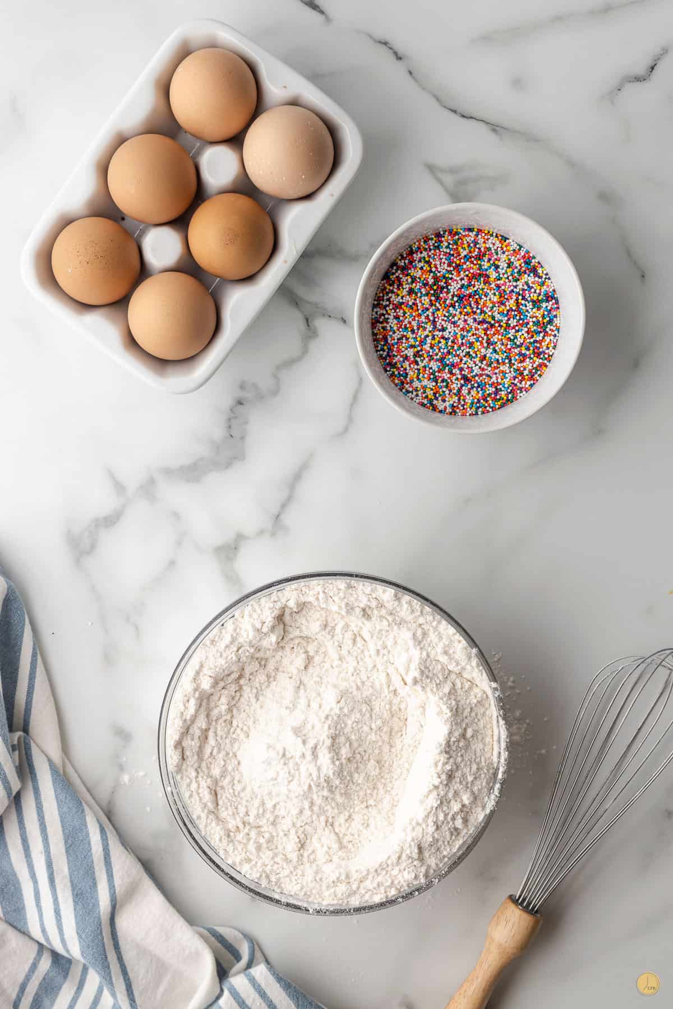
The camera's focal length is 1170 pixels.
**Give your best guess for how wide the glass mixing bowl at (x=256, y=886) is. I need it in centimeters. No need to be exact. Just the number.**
17

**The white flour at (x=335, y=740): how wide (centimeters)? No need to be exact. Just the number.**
16

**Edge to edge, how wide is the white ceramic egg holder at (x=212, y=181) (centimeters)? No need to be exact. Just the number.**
12

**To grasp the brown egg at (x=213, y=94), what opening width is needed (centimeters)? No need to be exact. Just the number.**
4

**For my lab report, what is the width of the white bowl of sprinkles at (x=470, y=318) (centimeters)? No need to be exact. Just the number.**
12

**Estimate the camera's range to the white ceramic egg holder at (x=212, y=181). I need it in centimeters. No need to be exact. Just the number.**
60

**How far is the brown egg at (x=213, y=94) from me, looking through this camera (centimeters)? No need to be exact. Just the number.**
57

